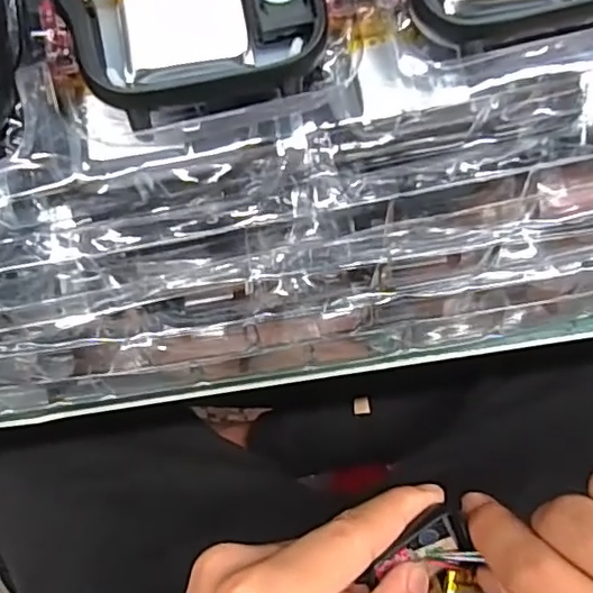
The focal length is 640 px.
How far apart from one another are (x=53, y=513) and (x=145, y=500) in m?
0.061

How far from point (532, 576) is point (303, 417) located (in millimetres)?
460

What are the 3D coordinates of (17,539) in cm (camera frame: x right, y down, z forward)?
(-18.8, 16.1, 40.7)

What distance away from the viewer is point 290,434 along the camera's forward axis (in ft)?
2.126

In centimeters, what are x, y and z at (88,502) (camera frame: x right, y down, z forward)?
(-14.0, 13.5, 40.8)

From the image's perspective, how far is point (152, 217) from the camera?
0.129m

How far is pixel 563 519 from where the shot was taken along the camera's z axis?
21.8cm

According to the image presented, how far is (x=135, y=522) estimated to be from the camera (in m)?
0.409

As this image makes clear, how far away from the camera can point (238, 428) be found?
0.727m

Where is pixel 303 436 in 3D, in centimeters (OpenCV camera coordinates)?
(0.2, 13.8, 63.5)

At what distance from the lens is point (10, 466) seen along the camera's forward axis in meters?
0.420

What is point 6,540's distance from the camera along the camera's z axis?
41.0 centimetres

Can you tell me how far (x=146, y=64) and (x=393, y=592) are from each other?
0.656 ft

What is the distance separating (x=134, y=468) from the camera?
41.6 cm

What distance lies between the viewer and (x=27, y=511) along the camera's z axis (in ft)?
1.345
